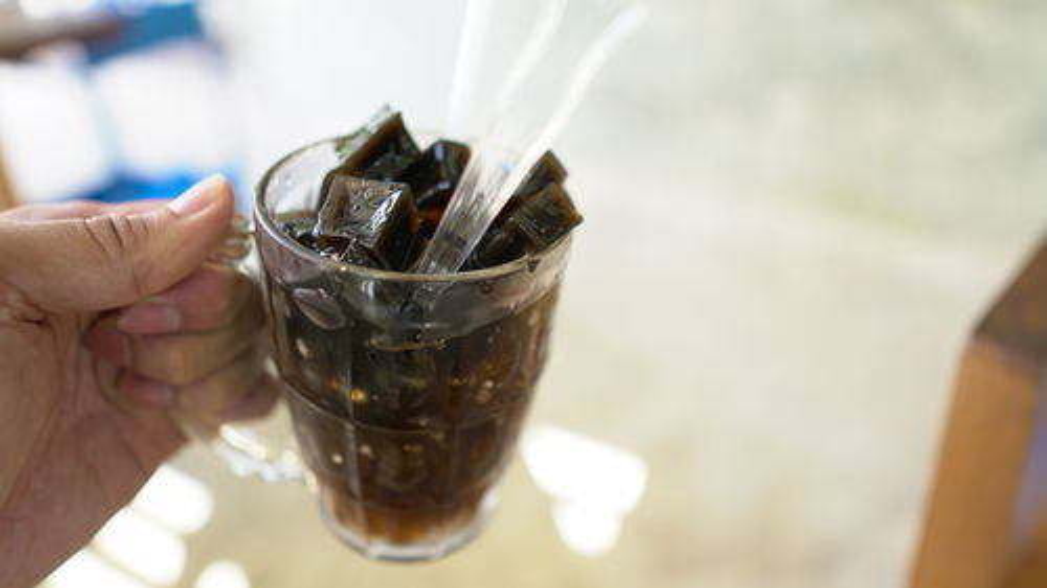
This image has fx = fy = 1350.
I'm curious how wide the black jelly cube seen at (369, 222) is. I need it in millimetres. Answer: Maybe 23 millimetres.
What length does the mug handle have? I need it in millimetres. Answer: My estimate is 79 millimetres.
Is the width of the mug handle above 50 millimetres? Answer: no
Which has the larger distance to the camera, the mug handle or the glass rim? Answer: The mug handle is deeper.
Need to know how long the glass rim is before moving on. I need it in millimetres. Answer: Maybe 77 millimetres.
